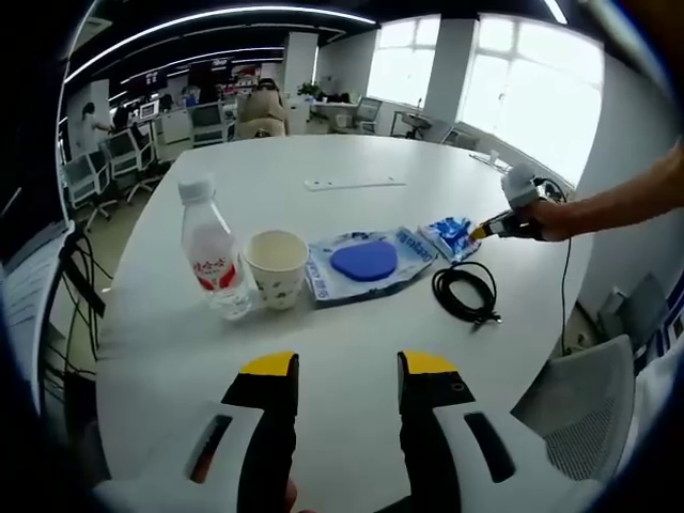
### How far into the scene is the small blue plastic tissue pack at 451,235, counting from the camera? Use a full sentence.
The small blue plastic tissue pack at 451,235 appears at a camera distance of 40.6 centimetres.

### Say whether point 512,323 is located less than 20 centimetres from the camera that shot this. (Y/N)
N

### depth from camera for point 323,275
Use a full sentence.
Point 323,275 sits 30.5 centimetres from the camera.

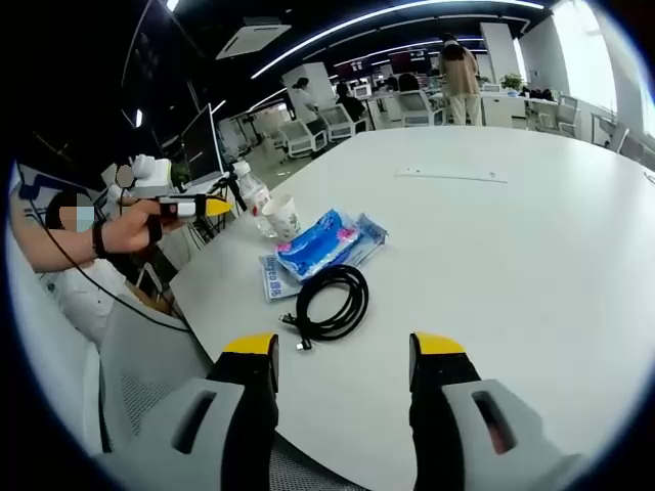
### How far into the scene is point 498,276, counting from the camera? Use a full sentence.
Point 498,276 appears at a camera distance of 21.8 centimetres.

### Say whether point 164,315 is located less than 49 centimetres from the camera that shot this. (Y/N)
Y

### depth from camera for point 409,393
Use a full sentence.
Point 409,393 sits 15.8 centimetres from the camera.

